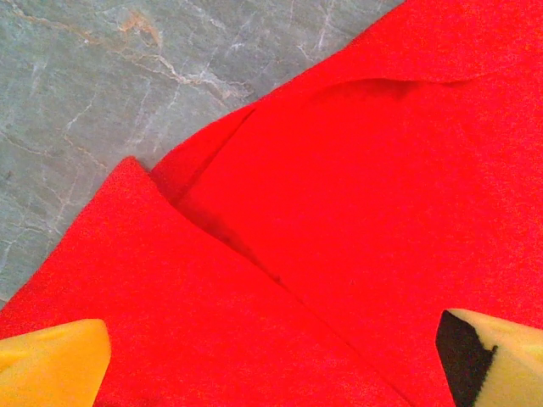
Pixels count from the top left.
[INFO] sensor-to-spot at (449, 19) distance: 17.5 cm
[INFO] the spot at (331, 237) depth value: 17.2 cm
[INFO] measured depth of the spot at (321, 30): 16.9 cm
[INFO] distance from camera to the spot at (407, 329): 18.1 cm
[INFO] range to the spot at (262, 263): 16.6 cm
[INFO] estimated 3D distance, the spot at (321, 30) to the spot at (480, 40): 8.8 cm
